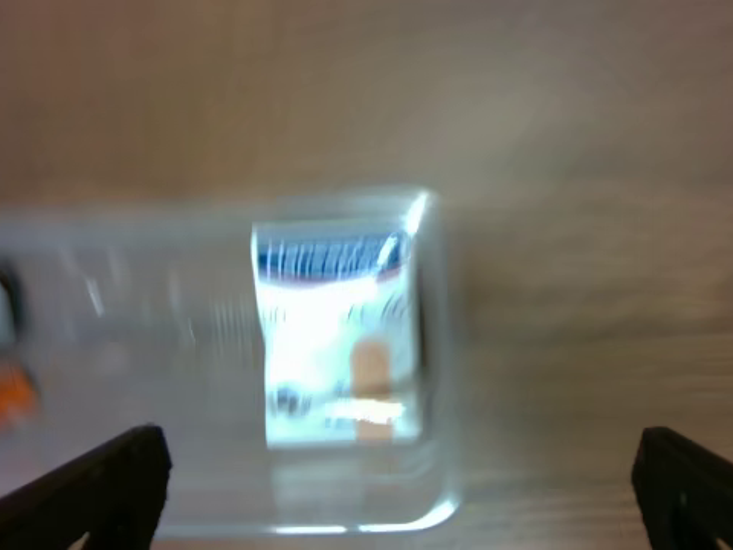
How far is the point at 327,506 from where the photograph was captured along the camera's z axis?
1.004 feet

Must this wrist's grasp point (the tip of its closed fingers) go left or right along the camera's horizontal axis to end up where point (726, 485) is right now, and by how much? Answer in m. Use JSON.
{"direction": "right", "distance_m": 0.045}

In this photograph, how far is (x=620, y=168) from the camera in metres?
0.265

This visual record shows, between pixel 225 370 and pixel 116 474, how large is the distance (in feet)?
0.766

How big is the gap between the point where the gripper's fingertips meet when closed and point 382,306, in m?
0.152

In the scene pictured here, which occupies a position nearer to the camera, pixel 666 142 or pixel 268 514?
pixel 666 142

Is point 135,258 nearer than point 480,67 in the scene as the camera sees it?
No

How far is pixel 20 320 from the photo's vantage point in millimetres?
331

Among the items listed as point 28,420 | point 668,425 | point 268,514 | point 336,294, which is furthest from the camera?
point 28,420

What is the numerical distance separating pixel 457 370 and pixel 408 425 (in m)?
0.044

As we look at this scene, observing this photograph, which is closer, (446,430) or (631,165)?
(631,165)

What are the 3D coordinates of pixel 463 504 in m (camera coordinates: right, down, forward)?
(0.058, 0.137, 0.292)

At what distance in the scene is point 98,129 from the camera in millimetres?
313

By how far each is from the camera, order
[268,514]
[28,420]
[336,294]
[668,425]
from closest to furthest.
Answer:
[336,294], [668,425], [268,514], [28,420]

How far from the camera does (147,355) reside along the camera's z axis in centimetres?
31.8

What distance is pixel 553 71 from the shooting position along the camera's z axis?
267 mm

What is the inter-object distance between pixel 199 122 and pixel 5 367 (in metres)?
0.206

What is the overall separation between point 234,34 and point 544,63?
0.180 meters

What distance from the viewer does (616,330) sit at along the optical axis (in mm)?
271

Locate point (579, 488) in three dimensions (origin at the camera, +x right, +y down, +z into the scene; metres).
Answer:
(0.124, 0.124, 0.280)

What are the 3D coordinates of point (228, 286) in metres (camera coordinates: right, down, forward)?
(-0.083, 0.007, 0.306)

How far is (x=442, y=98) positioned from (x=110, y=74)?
0.203 m

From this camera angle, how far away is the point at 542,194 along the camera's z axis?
27.2cm

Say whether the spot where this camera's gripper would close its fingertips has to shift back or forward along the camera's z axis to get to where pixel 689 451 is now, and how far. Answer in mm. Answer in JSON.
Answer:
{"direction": "back", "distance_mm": 19}

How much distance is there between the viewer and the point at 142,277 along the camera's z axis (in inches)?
12.39

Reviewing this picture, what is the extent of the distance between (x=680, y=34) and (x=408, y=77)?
0.485 ft

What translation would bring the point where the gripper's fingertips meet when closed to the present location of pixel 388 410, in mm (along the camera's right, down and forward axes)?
(8, 46, 199)
